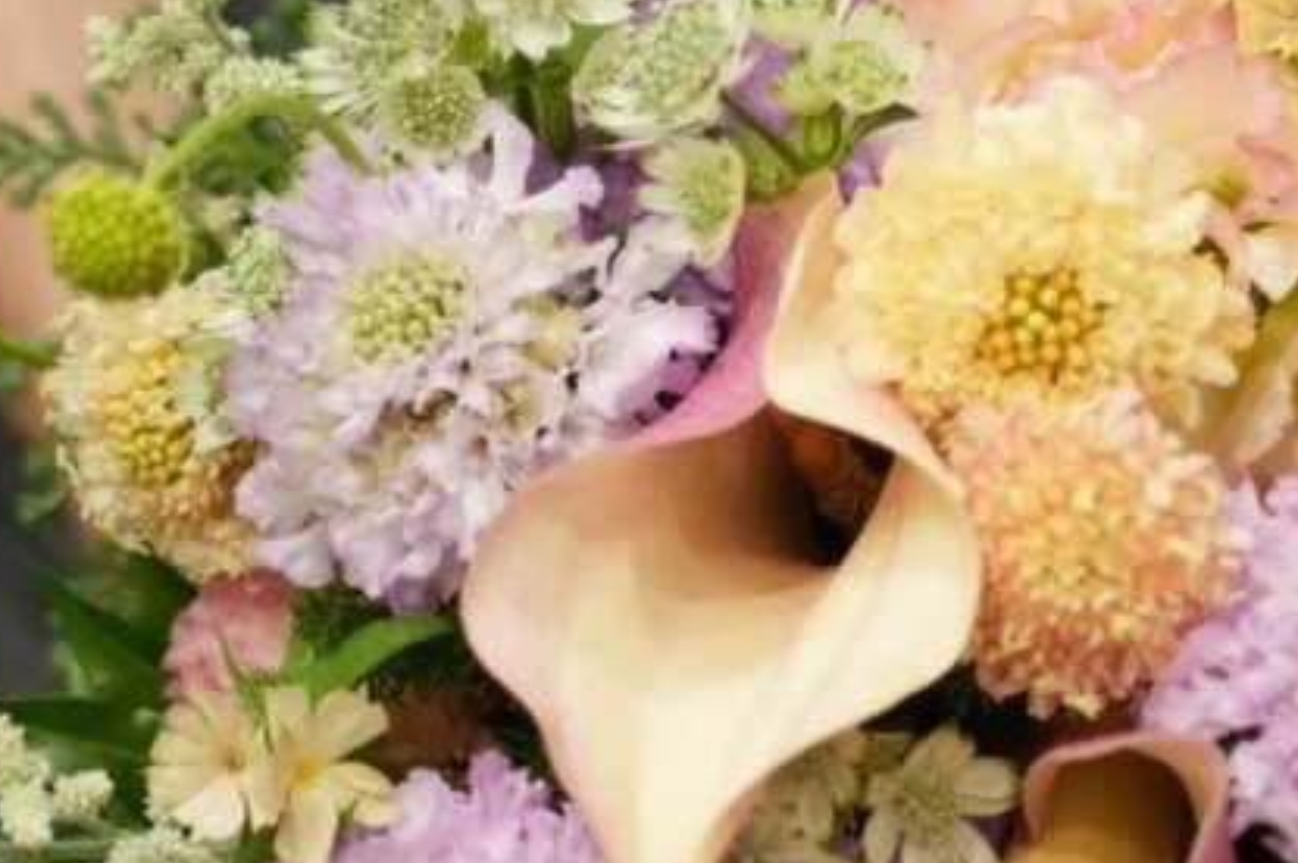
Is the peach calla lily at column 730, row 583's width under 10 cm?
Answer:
yes
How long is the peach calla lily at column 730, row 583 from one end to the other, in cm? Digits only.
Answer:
10.1
